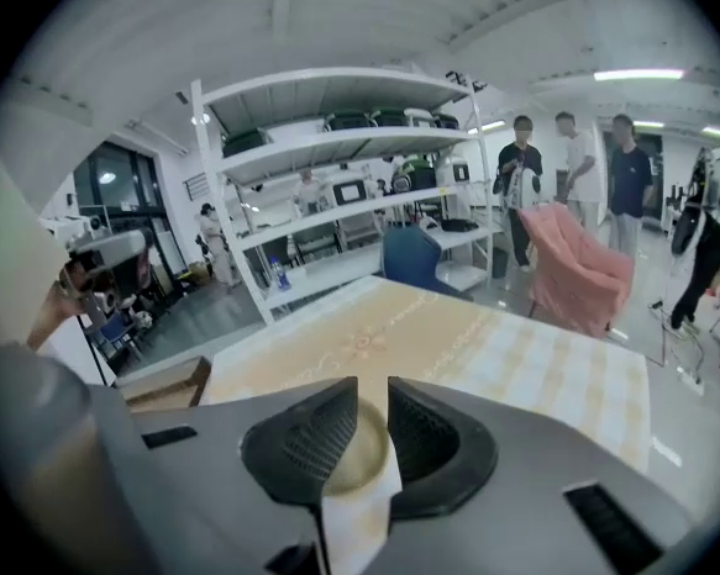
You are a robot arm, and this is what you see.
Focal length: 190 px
<question>Depth of the spot at (243, 177) from the viewer? Report lengths in centimetres.</question>
<answer>104.5 centimetres or so.</answer>
<question>depth of the spot at (488, 190)
Report lengths in centimetres.</question>
<answer>131.0 centimetres.</answer>
<question>Determine whether the spot at (324, 191) or the spot at (440, 264) is closer to the camera.</question>
<answer>It's the spot at (324, 191).</answer>
<question>Measure how much further back the spot at (440, 268) is relative to the spot at (426, 131). Report lengths in centimetres.</question>
<answer>That's about 99.5 centimetres.</answer>
<question>30 centimetres: is the spot at (392, 322) farther than that from the camera?</question>
<answer>Yes.</answer>
<question>How far from the spot at (440, 264) is the spot at (392, 322)? Report lengths in centimetres.</question>
<answer>I get 189.6 centimetres.</answer>
<question>Work out how far the spot at (324, 191) is from the spot at (488, 190). Report lengths in centimetres.</question>
<answer>It's about 139.0 centimetres.</answer>
